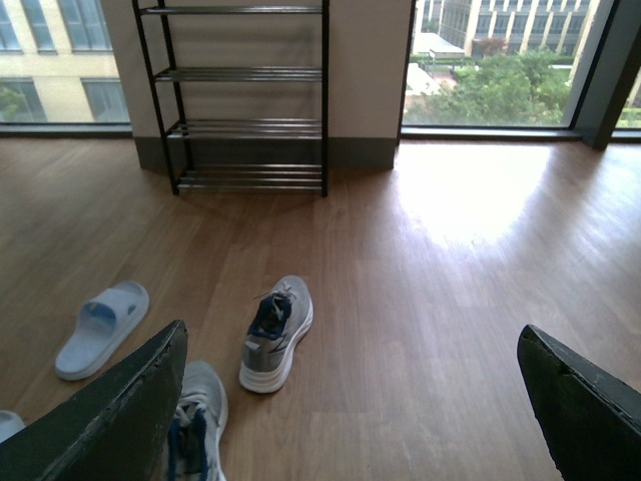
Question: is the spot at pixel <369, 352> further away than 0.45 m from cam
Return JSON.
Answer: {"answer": true}

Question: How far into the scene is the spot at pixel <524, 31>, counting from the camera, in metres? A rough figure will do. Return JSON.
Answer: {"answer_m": 1.6}

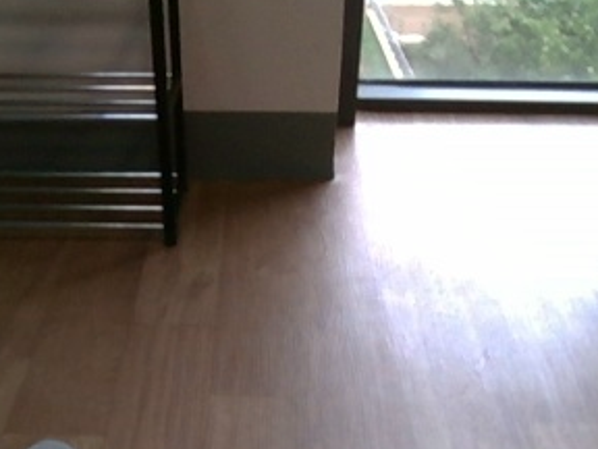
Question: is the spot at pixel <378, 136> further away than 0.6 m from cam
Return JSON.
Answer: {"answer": true}

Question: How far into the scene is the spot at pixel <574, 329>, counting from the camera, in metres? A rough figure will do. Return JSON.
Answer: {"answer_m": 1.0}

